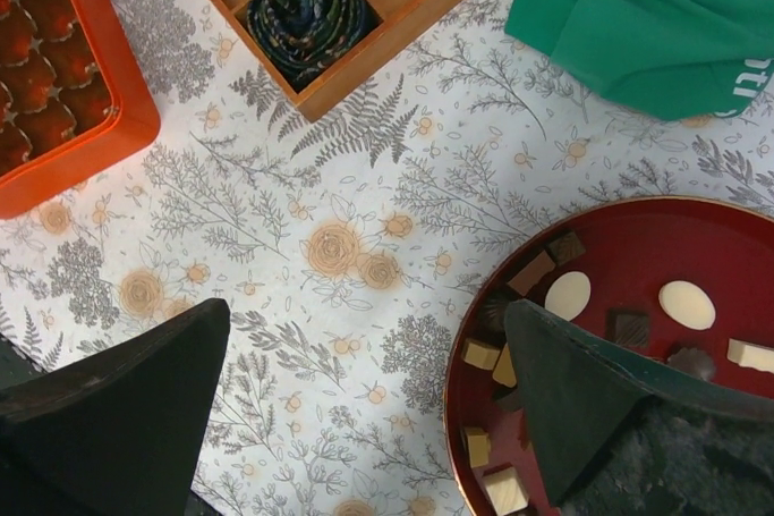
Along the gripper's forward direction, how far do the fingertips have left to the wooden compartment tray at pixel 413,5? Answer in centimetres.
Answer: Estimated 27.2 cm.
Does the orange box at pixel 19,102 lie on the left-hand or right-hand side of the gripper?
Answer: Pretty sure it's left.
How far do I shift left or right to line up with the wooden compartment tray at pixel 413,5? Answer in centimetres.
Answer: Around 3.1 cm to the right.
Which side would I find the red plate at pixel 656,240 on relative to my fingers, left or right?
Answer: Right, as far as I can tell.
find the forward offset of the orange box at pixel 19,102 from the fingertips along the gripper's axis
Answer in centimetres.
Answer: About 26.0 cm along the axis.
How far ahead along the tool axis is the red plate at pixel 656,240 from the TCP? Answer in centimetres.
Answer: Estimated 15.0 cm.
